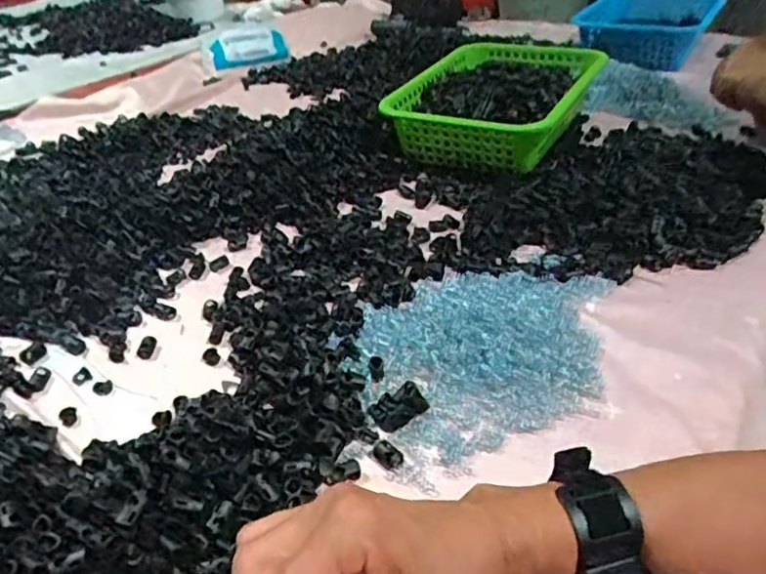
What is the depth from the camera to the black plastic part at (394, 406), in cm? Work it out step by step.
Edges: (374, 423), (420, 392)
True size parallel to the image plane: about 4.1 cm
Apparent size = sqrt((420 - 374)^2 + (423 - 392)^2) = 55 px
Focal length: about 620 px
Depth = focal length * true size / apparent size = 620 * 4.1 / 55 = 46.2 cm
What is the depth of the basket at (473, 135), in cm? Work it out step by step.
Edges: (382, 98), (577, 112)
True size parallel to the image plane: about 26.4 cm
Apparent size = sqrt((577 - 382)^2 + (112 - 98)^2) = 196 px
Depth = focal length * true size / apparent size = 620 * 26.4 / 196 = 83.5 cm
